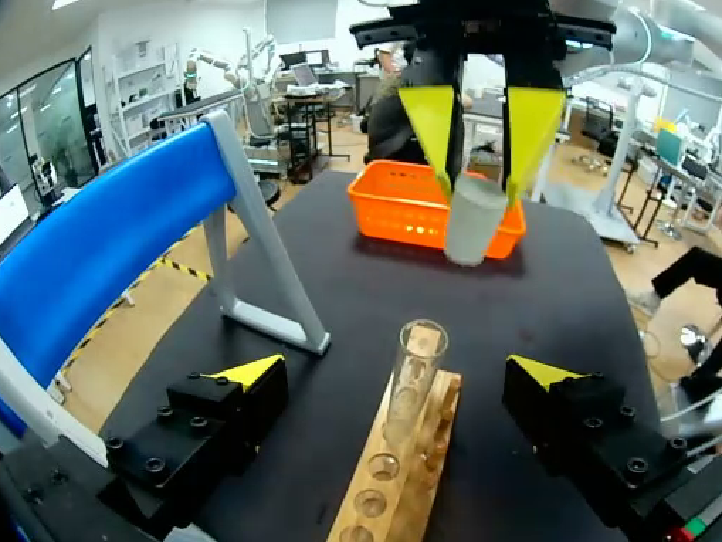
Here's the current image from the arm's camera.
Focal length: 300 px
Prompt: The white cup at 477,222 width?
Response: 17 mm

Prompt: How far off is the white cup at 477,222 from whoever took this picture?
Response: 92 mm

